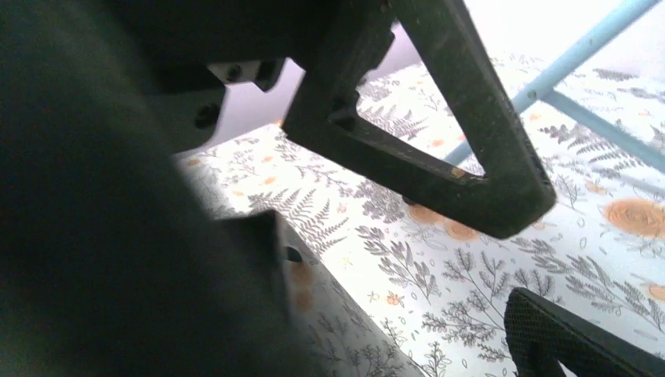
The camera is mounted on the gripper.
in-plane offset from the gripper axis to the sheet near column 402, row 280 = Right: 52 mm / down: 117 mm.
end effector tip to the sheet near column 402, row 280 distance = 200 mm.
